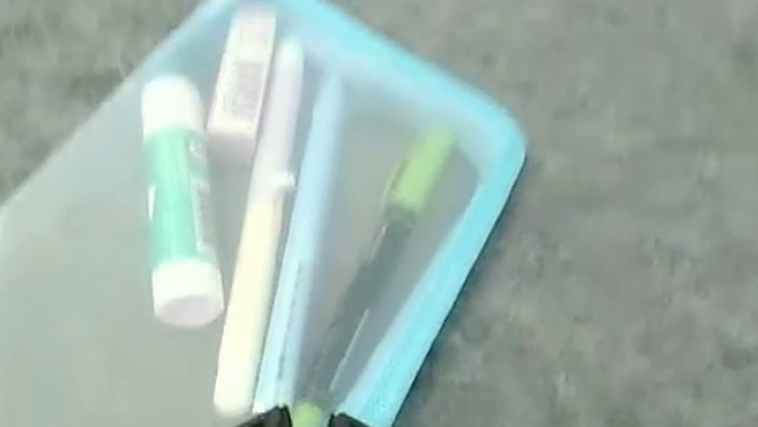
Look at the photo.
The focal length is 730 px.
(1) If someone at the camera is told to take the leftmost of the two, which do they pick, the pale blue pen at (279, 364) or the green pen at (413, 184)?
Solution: the pale blue pen
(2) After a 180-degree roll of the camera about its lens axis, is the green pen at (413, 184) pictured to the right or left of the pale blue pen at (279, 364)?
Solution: left
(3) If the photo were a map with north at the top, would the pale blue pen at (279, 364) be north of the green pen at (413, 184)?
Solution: no
